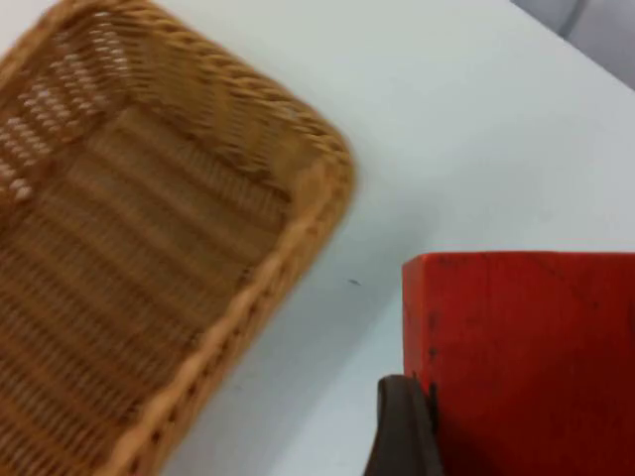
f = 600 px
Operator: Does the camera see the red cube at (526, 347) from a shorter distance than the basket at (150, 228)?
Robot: Yes.
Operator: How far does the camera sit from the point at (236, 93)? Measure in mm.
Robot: I'd estimate 321 mm.
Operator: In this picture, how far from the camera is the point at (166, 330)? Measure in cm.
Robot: It's roughly 33.4 cm from the lens.
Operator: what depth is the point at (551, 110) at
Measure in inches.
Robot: That's 15.1 in.
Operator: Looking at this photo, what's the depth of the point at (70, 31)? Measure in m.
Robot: Estimated at 0.330 m.
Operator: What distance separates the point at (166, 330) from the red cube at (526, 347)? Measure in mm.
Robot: Best guess: 260 mm.
